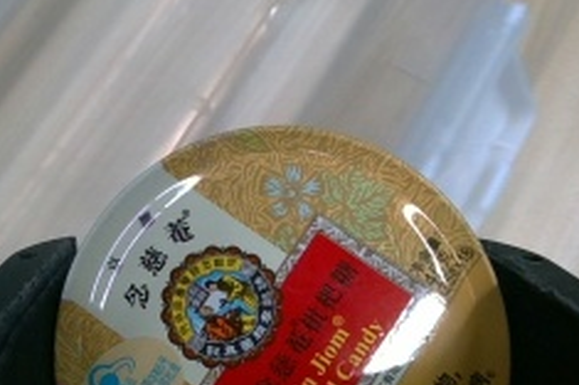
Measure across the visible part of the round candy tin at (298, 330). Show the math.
Real span: about 6.7 cm
Edges: (57, 330), (506, 330)
Apparent span = 506 - 57 = 449 px
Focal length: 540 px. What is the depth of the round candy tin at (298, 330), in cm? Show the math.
Distance from the camera = focal length * real span / apparent span = 540 * 6.7 / 449 = 8.1 cm
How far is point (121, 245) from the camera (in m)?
0.080
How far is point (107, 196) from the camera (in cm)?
24.9
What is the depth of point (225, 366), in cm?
7.8
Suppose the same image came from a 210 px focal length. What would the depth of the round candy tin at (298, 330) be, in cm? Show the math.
Distance from the camera = focal length * real span / apparent span = 210 * 6.7 / 449 = 3.1 cm
